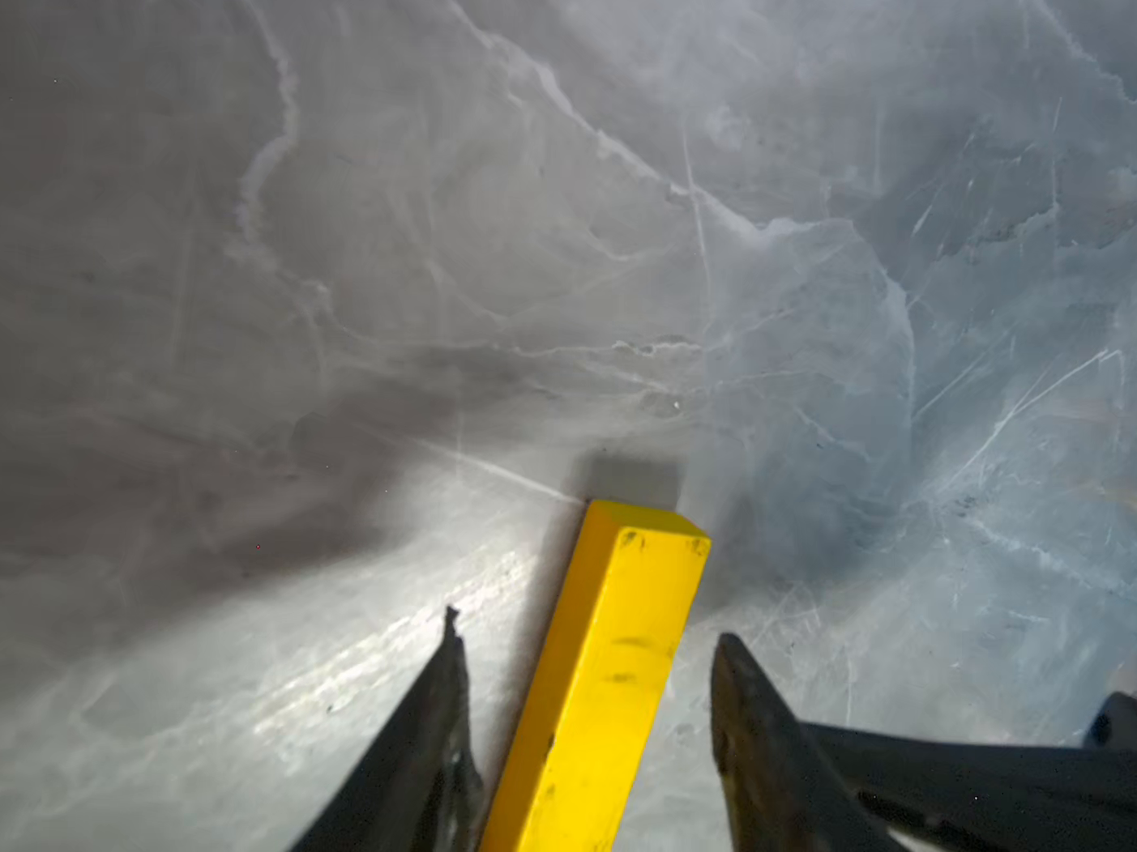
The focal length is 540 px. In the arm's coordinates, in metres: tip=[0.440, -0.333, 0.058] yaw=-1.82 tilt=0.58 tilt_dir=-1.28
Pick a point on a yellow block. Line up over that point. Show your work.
Yellow block: at (630, 586)
Where the gripper would land: (519, 563)
Error right in the image ≈ 0.022 m
Error up in the image ≈ -0.004 m
Image right, in the arm's axes = (cos(yaw), sin(yaw)) = (cos(-1.82), sin(-1.82)) = (-0.247, -0.969)
Image up, in the arm's axes = (-sin(yaw), cos(yaw)) = (0.969, -0.247)
Move = error right × image right + error up × image up = 0.022 × (-0.247, -0.969) + (-0.004) × (0.969, -0.247) = (-0.009, -0.020) m
Goal = tip + move = (0.440, -0.333) + (-0.009, -0.020) = (0.431, -0.353) m
Length of the move = √((-0.009)² + (-0.020)²) = 0.022 m
Lined up to begin with (within 0.02 m)? 0.022 ≥ 0.02, so no
